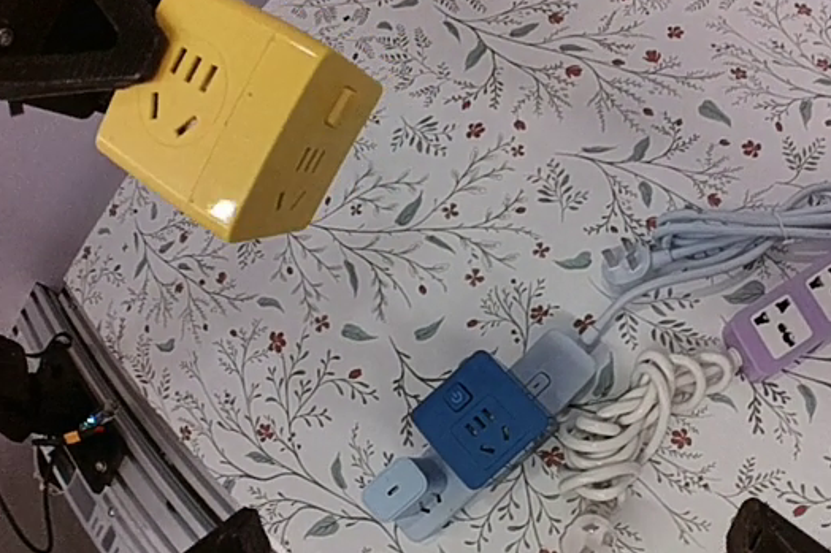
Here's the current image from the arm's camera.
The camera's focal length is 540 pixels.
**If someone at the camera is told to take the rightmost of the two, which do they pick, the yellow cube near (245, 125) or the purple power strip?
[1] the yellow cube
[2] the purple power strip**
2

**A robot reported the yellow cube near (245, 125) as the less distant object compared with the purple power strip. Was that report accurate?
[1] no
[2] yes**
2

**If I flick the purple power strip sideways toward whichever left-or-right border of the image is closest, does it go right or left?
[1] right
[2] left**
1

**Measuring x from the photo's centre, increasing to the right, is the yellow cube near (245, 125)'s horizontal error positive or negative?
[1] negative
[2] positive**
1

**If you pan a magnifier downward starting at the photo's top edge, which of the purple power strip or the yellow cube near (245, 125) does it pass over first?
[1] the purple power strip
[2] the yellow cube**
2

